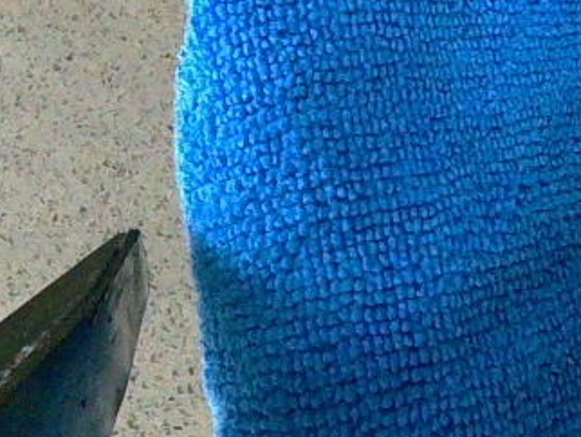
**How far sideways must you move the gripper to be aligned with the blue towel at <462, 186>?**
right: 0.5 centimetres

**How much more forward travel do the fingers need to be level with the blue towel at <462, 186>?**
0.7 centimetres

